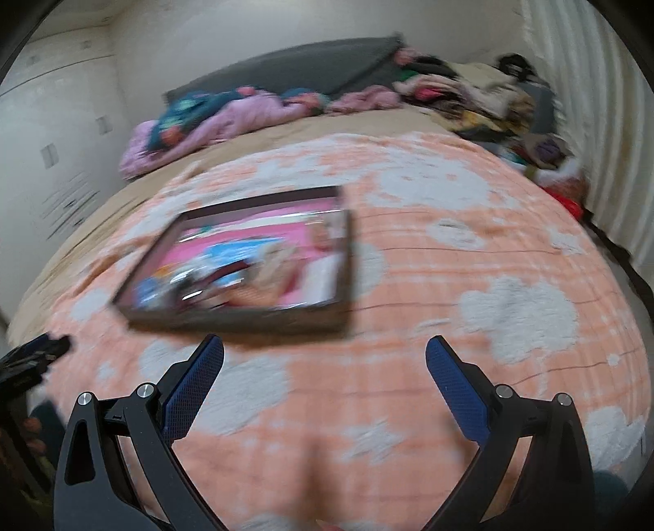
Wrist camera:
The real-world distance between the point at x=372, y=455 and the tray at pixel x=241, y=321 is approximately 154 mm.
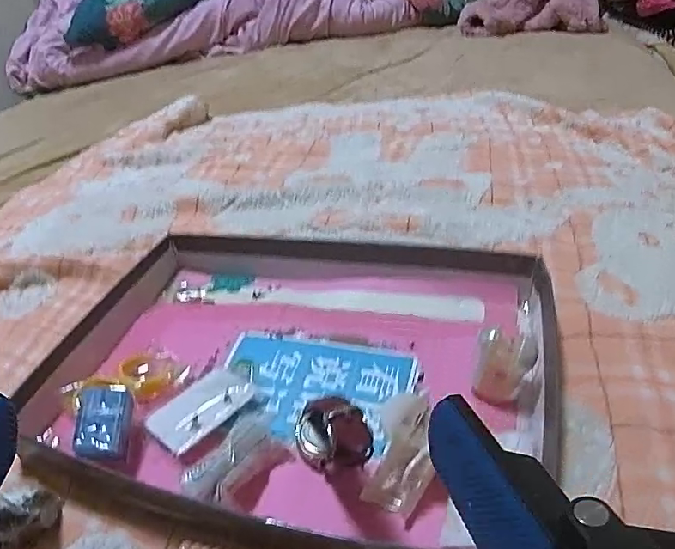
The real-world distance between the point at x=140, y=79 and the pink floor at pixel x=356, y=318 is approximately 1278 mm.
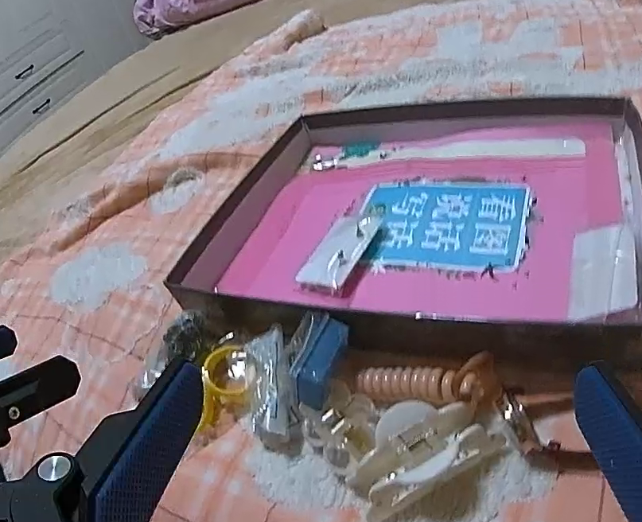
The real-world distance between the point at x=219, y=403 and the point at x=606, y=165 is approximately 321 mm.
